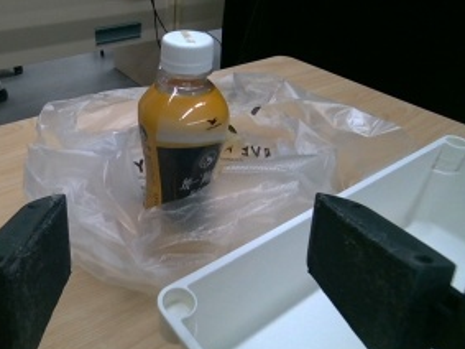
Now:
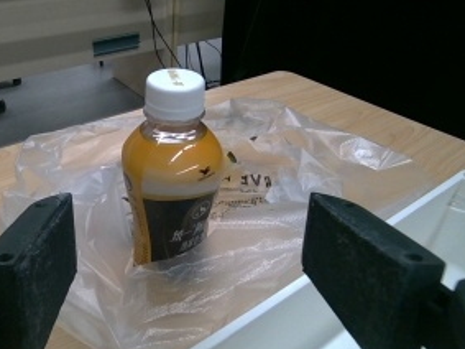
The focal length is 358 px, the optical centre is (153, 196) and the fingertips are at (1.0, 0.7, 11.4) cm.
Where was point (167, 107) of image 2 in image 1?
[181, 62]
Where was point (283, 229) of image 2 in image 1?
[281, 173]
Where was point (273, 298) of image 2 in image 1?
[273, 231]
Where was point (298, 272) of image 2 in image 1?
[294, 211]
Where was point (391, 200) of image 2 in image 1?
[381, 164]
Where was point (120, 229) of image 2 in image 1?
[132, 187]
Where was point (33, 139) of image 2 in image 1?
[51, 104]
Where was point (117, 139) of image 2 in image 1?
[127, 109]
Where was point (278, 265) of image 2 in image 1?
[278, 203]
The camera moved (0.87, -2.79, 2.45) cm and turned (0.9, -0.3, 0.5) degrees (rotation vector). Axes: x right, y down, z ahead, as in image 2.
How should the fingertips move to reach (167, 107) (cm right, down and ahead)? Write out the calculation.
Match in image 1: (181, 62)
Lens distortion: small
Corrected for the turn = (181, 62) rotated by (-0.9, 0.3, -0.5) degrees = (182, 68)
Shift in y = 68 − 107 = -39 px
Pixels from centre = 68 − 196 = -128 px
Depth = (focal length × move down − pixels from centre × move ahead) / shift = (358 × (-2.79) − (-128) × 2.45) / (-39) = (-998.82 − (-313.6)) / (-39) = -685.22 / (-39) = 17.6 cm
Right of the camera = (x − centre x) × depth / focal length = (167 − 153) × 17.6 / 358 = 0.7 cm
Down from the camera = (y − centre y) × depth / focal length = (107 − 196) × 17.6 / 358 = -4.4 cm
From the fingertips = (right, down, depth) − fingertips = (0.7, -4.4, 17.6) − (1.0, 0.7, 11.4) = (-0.3, -5.1, 6.2) cm
Between the fingers? no
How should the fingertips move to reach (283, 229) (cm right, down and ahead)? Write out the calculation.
Match in image 1: (281, 173)
Lens distortion: small
Corrected for the turn = (281, 173) rotated by (-0.9, 0.3, -0.5) degrees = (283, 177)
Shift in y = 177 − 229 = -52 px
Pixels from centre = 177 − 196 = -19 px
Depth = (focal length × move down − pixels from centre × move ahead) / shift = (358 × (-2.79) − (-19) × 2.45) / (-52) = (-998.82 − (-46.55)) / (-52) = -952.27 / (-52) = 18.3 cm
Right of the camera = (x − centre x) × depth / focal length = (283 − 153) × 18.3 / 358 = 6.6 cm
Down from the camera = (y − centre y) × depth / focal length = (229 − 196) × 18.3 / 358 = 1.7 cm
From the fingertips = (right, down, depth) − fingertips = (6.6, 1.7, 18.3) − (1.0, 0.7, 11.4) = (5.6, 1.0, 6.9) cm
Between the fingers? no
